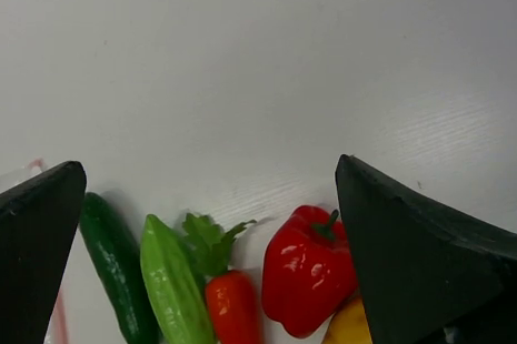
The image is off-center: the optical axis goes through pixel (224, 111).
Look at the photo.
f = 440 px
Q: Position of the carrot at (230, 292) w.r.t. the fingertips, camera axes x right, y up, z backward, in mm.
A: (10, -133, -220)
